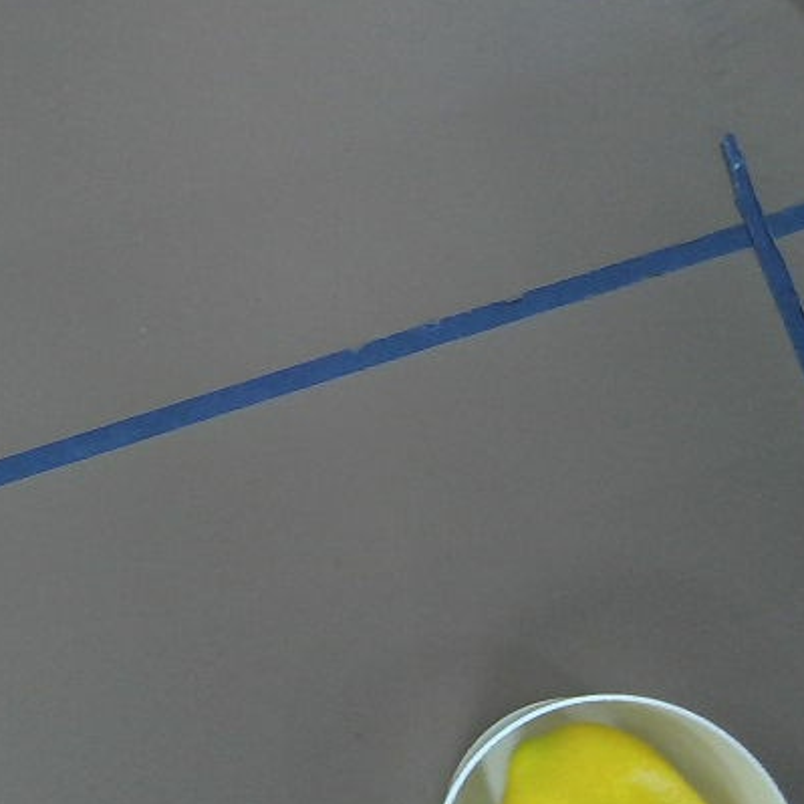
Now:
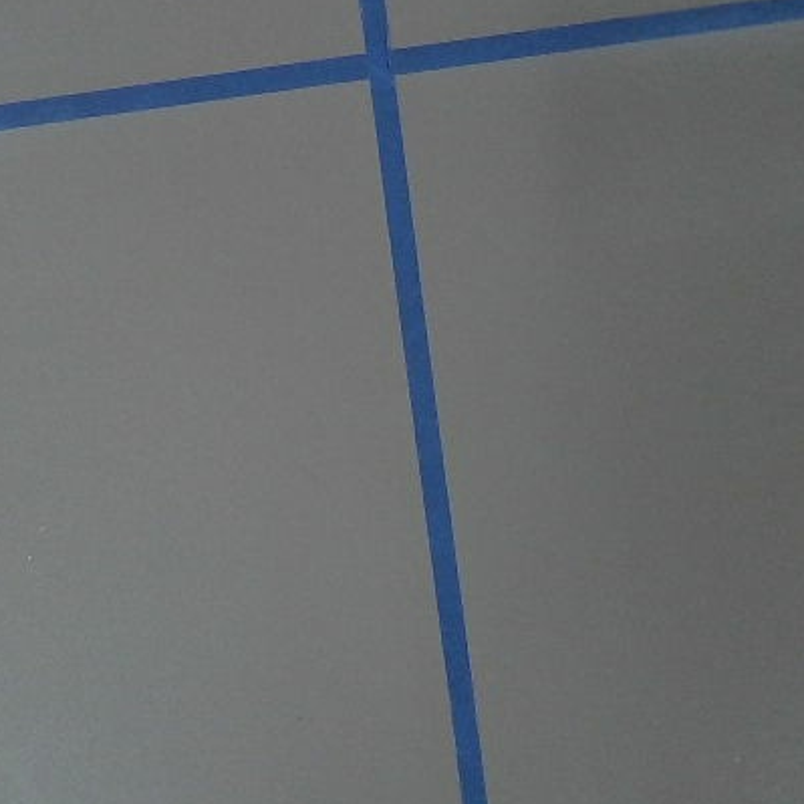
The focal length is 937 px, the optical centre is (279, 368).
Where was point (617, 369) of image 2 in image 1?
out of view
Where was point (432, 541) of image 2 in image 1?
out of view
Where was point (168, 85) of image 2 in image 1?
out of view
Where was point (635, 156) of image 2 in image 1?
[48, 592]
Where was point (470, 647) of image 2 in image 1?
out of view
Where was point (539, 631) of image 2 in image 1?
out of view
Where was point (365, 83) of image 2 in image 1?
out of view
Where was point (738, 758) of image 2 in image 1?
out of view
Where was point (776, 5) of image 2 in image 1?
[162, 419]
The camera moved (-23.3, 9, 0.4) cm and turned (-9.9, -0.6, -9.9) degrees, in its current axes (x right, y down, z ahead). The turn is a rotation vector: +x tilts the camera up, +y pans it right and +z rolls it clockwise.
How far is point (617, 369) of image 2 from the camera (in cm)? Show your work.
In image 1: out of view, so can't triangulate
Depth ≈ 37.0 cm
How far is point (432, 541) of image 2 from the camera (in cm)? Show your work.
In image 1: out of view, so can't triangulate
Depth ≈ 37.4 cm
